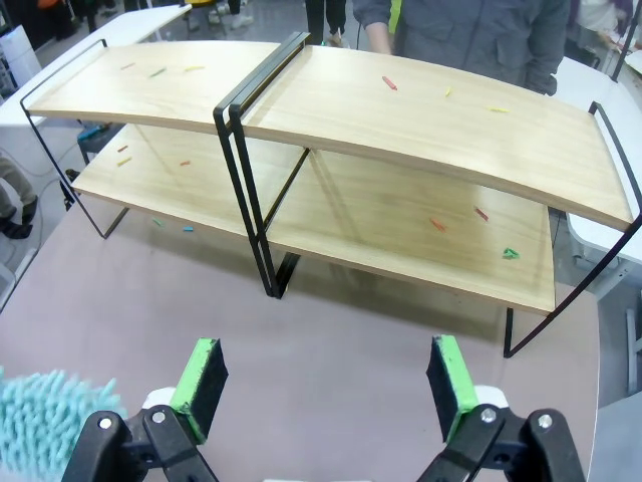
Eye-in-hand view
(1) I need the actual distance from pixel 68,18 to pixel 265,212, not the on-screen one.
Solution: 4860 mm
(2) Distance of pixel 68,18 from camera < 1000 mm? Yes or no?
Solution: no
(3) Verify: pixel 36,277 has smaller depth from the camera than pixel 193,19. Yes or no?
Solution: yes
